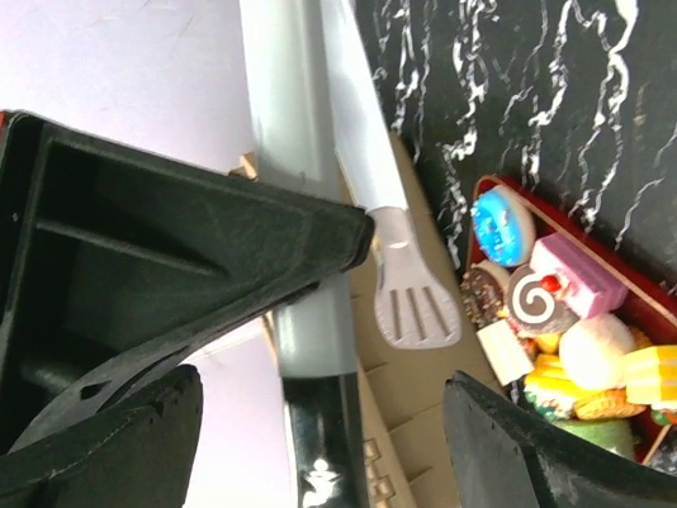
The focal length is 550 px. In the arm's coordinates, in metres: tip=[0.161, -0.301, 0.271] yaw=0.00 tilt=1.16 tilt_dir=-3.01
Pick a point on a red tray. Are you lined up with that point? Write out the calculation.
Red tray: pixel (654, 311)
Going straight down, the gripper lands at: (321, 374)
Error right in the image ≈ -0.032 m (measured in the arm's xy plane; from this camera angle, the point appears right of the landing spot)
Error up in the image ≈ -0.171 m (measured in the arm's xy plane; from this camera angle, the point appears above the landing spot)
Image right, in the arm's axes = (cos(yaw), sin(yaw)) = (cos(0.00), sin(0.00)) = (1.000, 0.000)
Image up, in the arm's axes = (-sin(yaw), cos(yaw)) = (0.000, 1.000)
Move = error right · image right + error up · image up = -0.032 · (1.000, 0.000) + (-0.171) · (0.000, 1.000) = (-0.032, -0.171) m
Goal = tip + move = (0.161, -0.301) + (-0.032, -0.171) = (0.129, -0.472) m
Length of the move = √((-0.032)² + (-0.171)²) = 0.174 m
Lined up (within 0.02 m)? 0.174 ≥ 0.02, so no
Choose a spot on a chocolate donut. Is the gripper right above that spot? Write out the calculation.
Chocolate donut: pixel (543, 316)
Going straight down, the gripper lands at: (321, 374)
Error right in the image ≈ -0.079 m (measured in the arm's xy plane; from this camera angle, the point appears right of the landing spot)
Error up in the image ≈ -0.223 m (measured in the arm's xy plane; from this camera angle, the point appears above the landing spot)
Image right, in the arm's axes = (cos(yaw), sin(yaw)) = (cos(0.00), sin(0.00)) = (1.000, 0.000)
Image up, in the arm's axes = (-sin(yaw), cos(yaw)) = (0.000, 1.000)
Move = error right · image right + error up · image up = -0.079 · (1.000, 0.000) + (-0.223) · (0.000, 1.000) = (-0.079, -0.223) m
Goal = tip + move = (0.161, -0.301) + (-0.079, -0.223) = (0.082, -0.524) m
Length of the move = √((-0.079)² + (-0.223)²) = 0.237 m
Lined up (within 0.02 m)? 0.237 ≥ 0.02, so no
